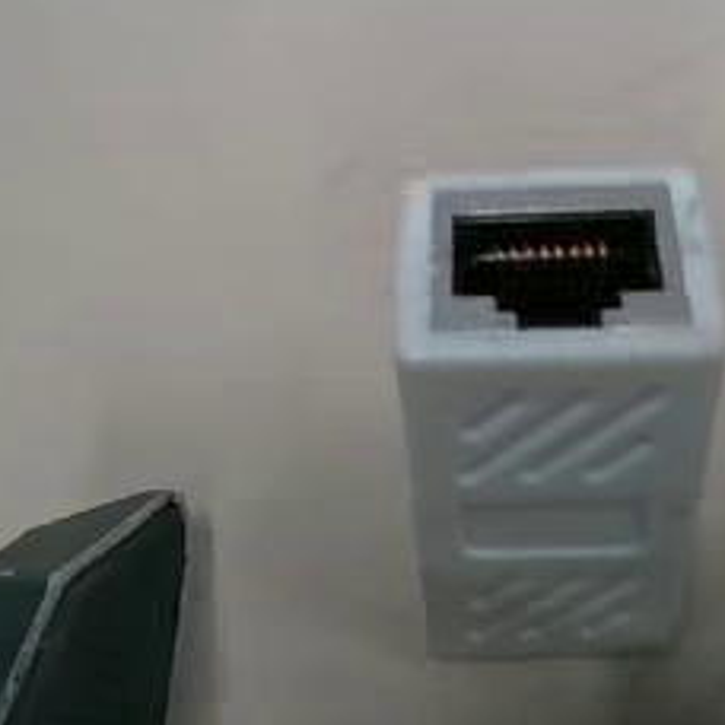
- How wide does the white coupler measure? Reply in plain English.
- The white coupler has a width of 2.0 cm.
- Could you tell me how long the white coupler is in the real world? Reply in plain English.
- The actual length of the white coupler is close to 3.6 cm.
